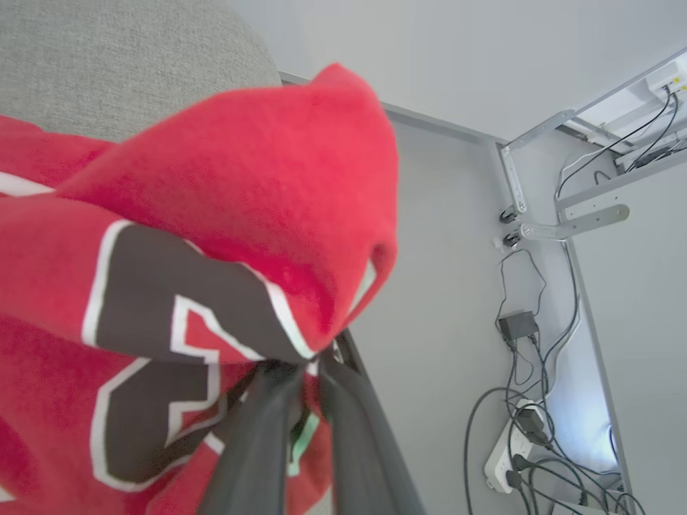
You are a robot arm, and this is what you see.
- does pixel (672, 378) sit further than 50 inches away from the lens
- no
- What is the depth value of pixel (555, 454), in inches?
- around 34.1 inches
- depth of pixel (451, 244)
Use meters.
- around 0.845 meters
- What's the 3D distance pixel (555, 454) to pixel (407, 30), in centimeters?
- around 96.0 centimeters
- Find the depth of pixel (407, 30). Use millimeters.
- around 590 millimeters
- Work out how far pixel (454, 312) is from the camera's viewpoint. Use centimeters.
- around 79.5 centimeters
